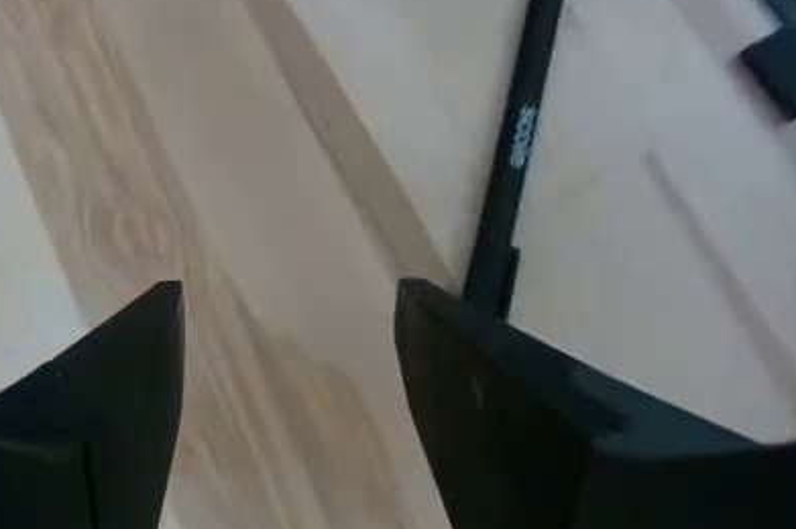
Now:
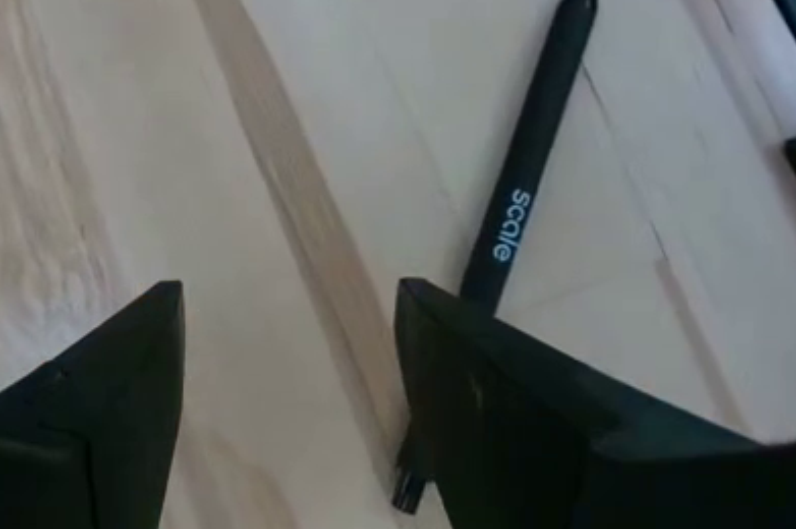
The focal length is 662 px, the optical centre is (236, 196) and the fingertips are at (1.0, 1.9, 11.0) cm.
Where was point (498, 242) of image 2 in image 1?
[512, 152]
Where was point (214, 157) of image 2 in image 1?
[266, 110]
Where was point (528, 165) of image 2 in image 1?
[530, 86]
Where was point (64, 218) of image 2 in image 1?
[143, 175]
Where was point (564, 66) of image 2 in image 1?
[550, 5]
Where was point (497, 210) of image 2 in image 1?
[509, 126]
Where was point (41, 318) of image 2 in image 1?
[131, 256]
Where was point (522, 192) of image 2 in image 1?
[528, 109]
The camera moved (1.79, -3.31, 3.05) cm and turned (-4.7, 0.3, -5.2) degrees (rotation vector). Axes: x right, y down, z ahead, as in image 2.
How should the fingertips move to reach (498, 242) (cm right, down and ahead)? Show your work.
Same point in image 1: (512, 152)
Lens distortion: small
With the camera's turn undone = (512, 152) rotated by (4.7, -0.3, 5.2) degrees = (515, 123)
Disparity in y = 123 − 242 = -119 px
Pixels from centre = 123 − 196 = -73 px
Depth = (focal length × move down − pixels from centre × move ahead) / disparity = (662 × (-3.31) − (-73) × 3.05) / (-119) = (-2191.22 − (-222.65)) / (-119) = -1968.57 / (-119) = 16.5 cm
Right of the camera = (x − centre x) × depth / focal length = (498 − 236) × 16.5 / 662 = 6.5 cm
Down from the camera = (y − centre y) × depth / focal length = (242 − 196) × 16.5 / 662 = 1.1 cm
Offset = (right, down, depth) − fingertips = (6.5, 1.1, 16.5) − (1.0, 1.9, 11.0) = (5.5, -0.8, 5.5) cm
Between the fingers? no
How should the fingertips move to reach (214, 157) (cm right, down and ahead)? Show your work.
Same point in image 1: (266, 110)
Lens distortion: small
With the camera's turn undone = (266, 110) rotated by (4.7, -0.3, 5.2) degrees = (273, 57)
Disparity in y = 57 − 157 = -100 px
Pixels from centre = 57 − 196 = -139 px
Depth = (focal length × move down − pixels from centre × move ahead) / disparity = (662 × (-3.31) − (-139) × 3.05) / (-100) = (-2191.22 − (-423.95)) / (-100) = -1767.27 / (-100) = 17.7 cm
Right of the camera = (x − centre x) × depth / focal length = (214 − 236) × 17.7 / 662 = -0.6 cm
Down from the camera = (y − centre y) × depth / focal length = (157 − 196) × 17.7 / 662 = -1.0 cm
Offset = (right, down, depth) − fingertips = (-0.6, -1.0, 17.7) − (1.0, 1.9, 11.0) = (-1.6, -2.9, 6.7) cm
Between the fingers? no
